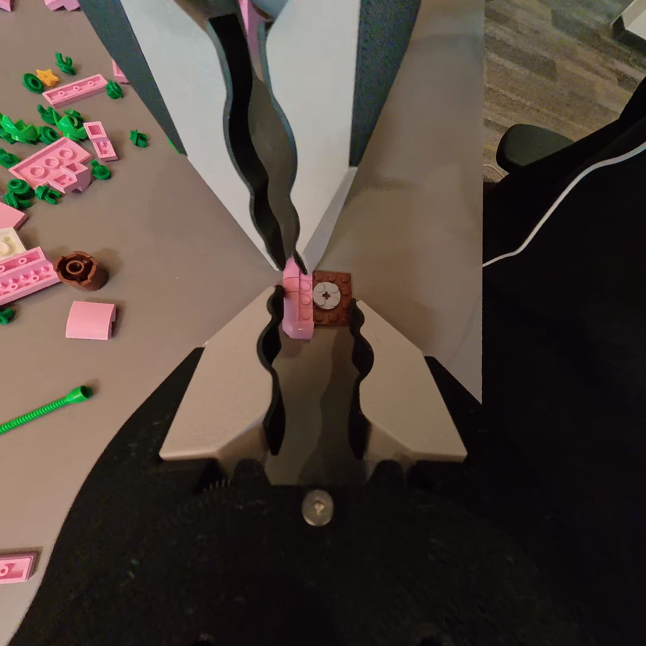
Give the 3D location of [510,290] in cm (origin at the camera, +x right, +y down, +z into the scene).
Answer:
(12.8, -2.2, 18.5)

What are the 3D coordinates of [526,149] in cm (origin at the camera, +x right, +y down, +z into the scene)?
(24.7, -21.0, 32.8)

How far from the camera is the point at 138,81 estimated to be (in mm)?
85

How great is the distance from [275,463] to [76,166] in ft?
0.584

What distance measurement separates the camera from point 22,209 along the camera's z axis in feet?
0.431

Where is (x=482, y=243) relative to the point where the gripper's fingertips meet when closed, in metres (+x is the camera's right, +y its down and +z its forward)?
(0.126, -0.048, 0.061)

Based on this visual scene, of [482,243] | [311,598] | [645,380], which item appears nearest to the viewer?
[311,598]

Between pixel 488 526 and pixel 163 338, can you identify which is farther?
pixel 163 338

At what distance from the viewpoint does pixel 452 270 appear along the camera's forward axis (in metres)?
0.185

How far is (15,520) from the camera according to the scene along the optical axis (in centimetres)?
10.5

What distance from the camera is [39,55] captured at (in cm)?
15.2

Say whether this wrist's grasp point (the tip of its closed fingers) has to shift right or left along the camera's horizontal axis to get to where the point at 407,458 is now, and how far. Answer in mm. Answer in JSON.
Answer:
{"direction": "right", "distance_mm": 20}

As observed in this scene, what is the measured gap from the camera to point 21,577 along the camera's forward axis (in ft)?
0.326

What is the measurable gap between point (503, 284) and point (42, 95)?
0.976ft

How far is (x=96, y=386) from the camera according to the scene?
0.400 ft

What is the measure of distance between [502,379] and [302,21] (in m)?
0.195

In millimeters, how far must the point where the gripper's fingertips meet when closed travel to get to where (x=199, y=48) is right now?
105

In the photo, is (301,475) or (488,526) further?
(301,475)

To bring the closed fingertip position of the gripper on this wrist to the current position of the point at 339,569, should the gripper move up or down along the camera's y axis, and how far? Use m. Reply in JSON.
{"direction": "down", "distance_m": 0.053}

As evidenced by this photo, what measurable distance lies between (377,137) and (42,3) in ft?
0.704

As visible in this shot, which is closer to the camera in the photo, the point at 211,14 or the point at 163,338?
the point at 211,14

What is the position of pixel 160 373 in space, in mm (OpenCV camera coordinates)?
(-77, 24, 129)

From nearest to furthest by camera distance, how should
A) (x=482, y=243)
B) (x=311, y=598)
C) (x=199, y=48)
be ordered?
(x=311, y=598) < (x=199, y=48) < (x=482, y=243)

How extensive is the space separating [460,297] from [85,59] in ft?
0.881

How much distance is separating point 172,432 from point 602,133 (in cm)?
28.7

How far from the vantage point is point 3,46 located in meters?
0.148

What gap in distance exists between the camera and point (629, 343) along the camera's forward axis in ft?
0.438
